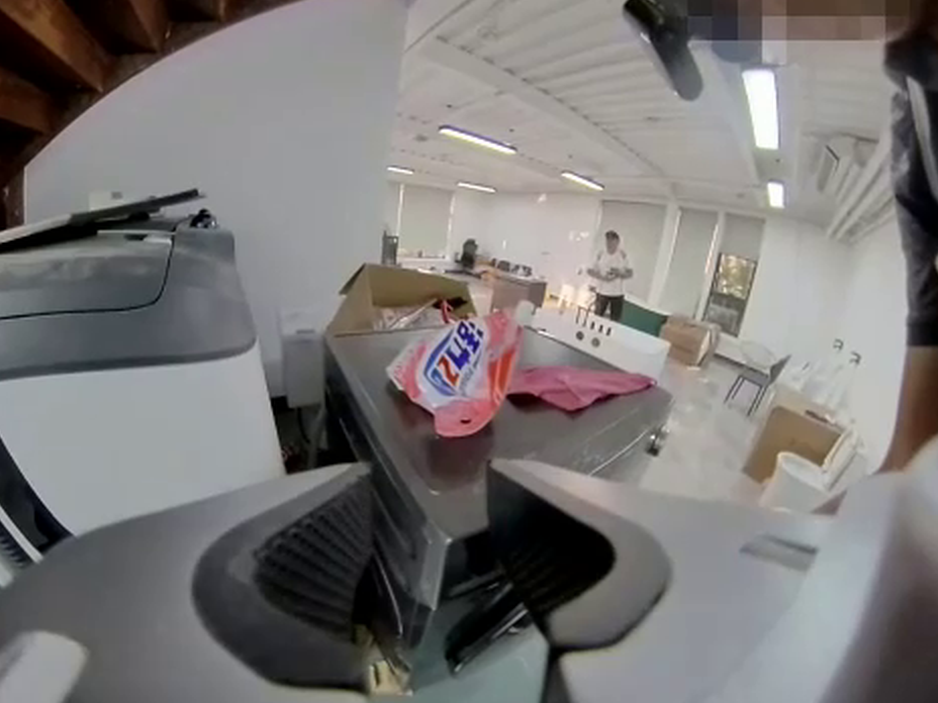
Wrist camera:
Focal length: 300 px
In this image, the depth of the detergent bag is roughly 414 mm.
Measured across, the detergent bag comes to 175 mm.
